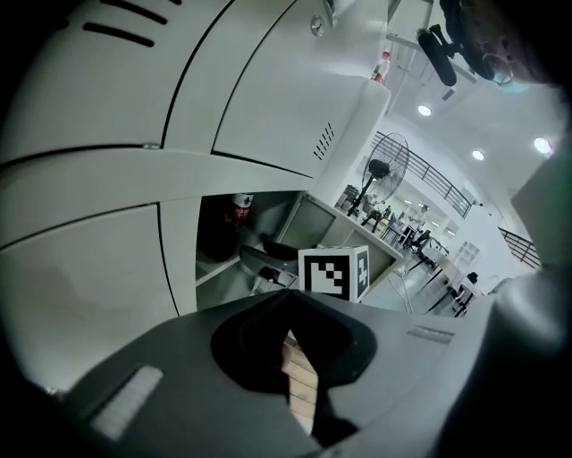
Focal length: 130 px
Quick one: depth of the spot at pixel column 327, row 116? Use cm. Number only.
16.6

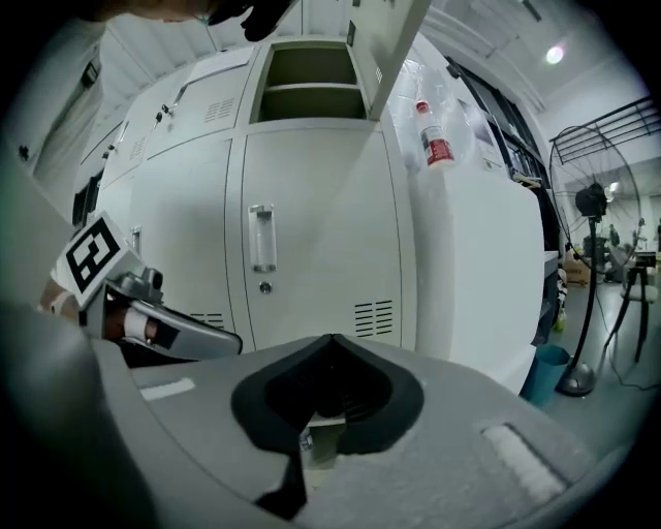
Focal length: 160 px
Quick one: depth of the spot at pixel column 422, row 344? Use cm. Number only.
24.6

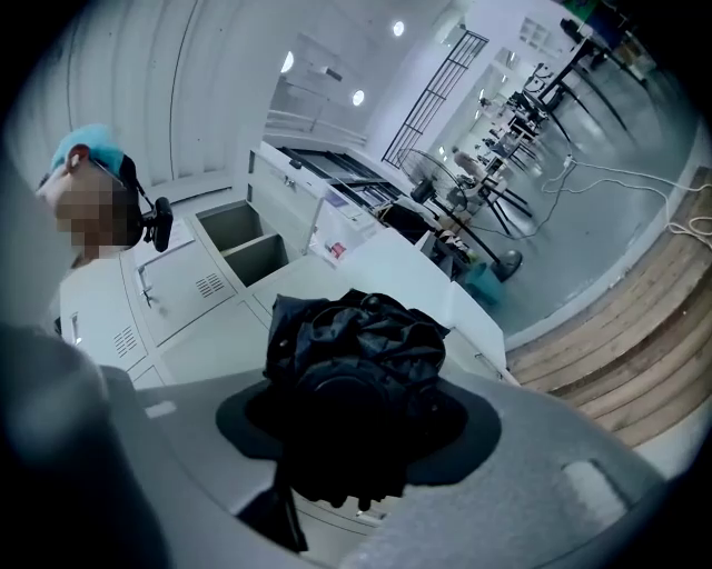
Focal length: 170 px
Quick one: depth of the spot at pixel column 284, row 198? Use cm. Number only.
51.5

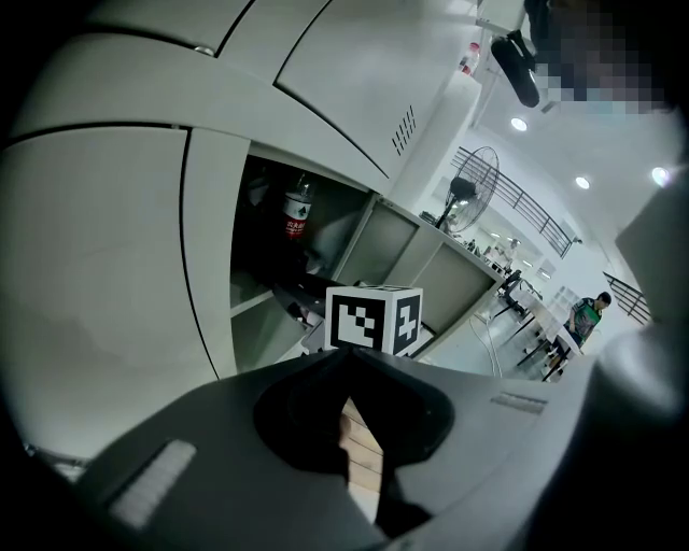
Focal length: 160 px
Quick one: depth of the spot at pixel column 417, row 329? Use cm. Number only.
16.3

